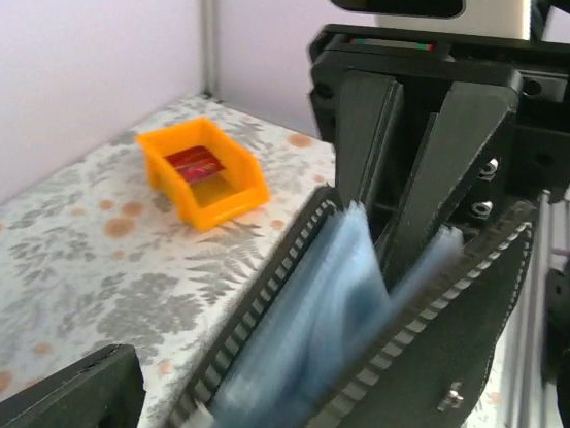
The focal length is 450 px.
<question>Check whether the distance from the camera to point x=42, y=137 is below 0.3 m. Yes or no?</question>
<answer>no</answer>
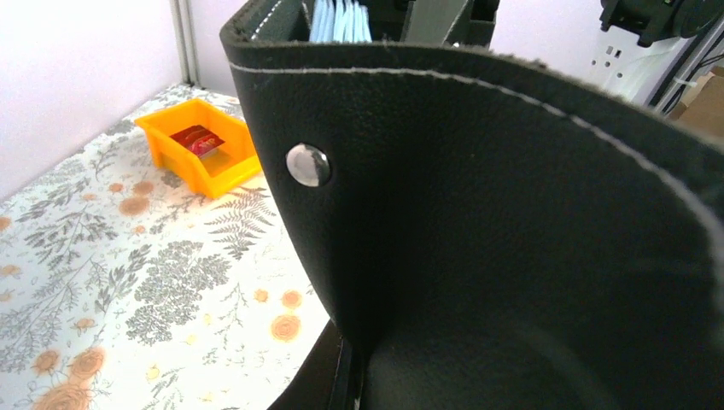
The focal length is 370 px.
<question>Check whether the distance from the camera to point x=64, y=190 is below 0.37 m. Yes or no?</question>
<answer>no</answer>
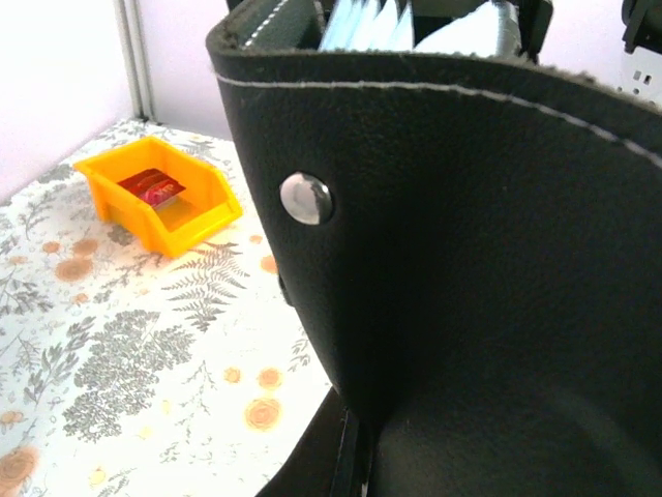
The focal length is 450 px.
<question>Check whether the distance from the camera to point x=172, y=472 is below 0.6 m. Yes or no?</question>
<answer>yes</answer>
